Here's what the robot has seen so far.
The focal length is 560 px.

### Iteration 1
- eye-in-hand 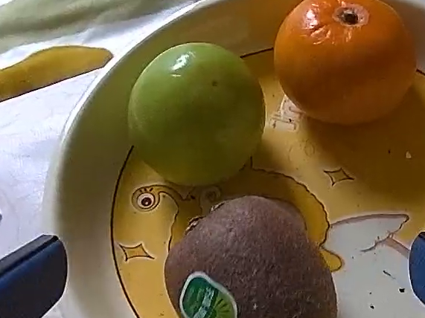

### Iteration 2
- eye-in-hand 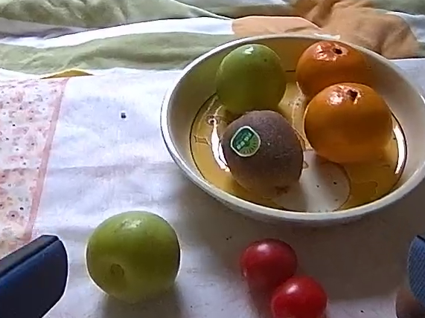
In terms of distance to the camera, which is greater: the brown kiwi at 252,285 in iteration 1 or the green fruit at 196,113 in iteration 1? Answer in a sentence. Of the brown kiwi at 252,285 in iteration 1 and the green fruit at 196,113 in iteration 1, the one farther from the camera is the green fruit.
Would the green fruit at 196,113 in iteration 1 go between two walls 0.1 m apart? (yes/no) Yes.
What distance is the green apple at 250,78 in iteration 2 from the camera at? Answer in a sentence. The green apple at 250,78 in iteration 2 has a depth from the camera of 0.409 m.
